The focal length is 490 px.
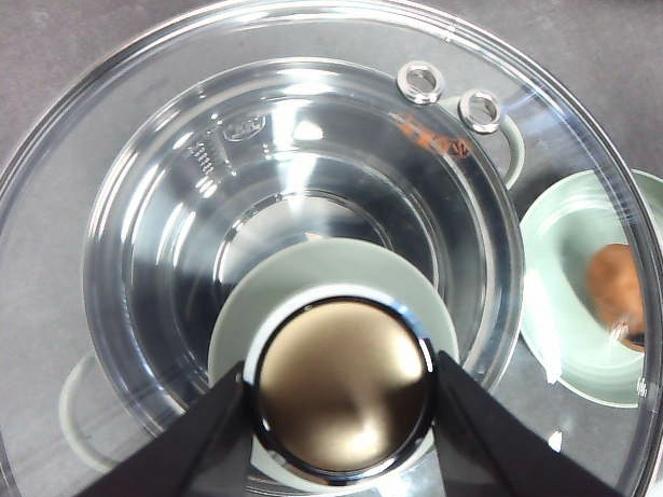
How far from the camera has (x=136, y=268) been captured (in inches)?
10.35

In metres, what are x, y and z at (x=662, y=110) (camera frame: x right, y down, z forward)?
(0.319, -0.133, 0.467)

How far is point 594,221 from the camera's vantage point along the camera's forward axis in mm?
429

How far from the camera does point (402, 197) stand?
31.1cm

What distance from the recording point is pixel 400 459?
0.110 metres

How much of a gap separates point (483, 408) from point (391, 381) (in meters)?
0.024

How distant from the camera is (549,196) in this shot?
0.415 meters

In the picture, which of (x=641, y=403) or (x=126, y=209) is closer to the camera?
(x=641, y=403)

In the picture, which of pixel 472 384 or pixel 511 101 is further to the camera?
pixel 511 101

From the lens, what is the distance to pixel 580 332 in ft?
1.360

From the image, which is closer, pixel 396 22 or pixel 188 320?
pixel 396 22

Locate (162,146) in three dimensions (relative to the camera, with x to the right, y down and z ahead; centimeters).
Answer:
(-7.6, -4.6, 22.5)

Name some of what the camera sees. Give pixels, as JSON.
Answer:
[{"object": "glass steamer lid", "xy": [132, 208]}]

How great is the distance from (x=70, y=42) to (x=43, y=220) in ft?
0.554

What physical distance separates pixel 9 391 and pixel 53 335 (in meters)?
0.045

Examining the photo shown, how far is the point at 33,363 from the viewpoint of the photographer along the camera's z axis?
354mm

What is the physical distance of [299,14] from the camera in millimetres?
170

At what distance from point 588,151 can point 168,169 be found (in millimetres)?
190
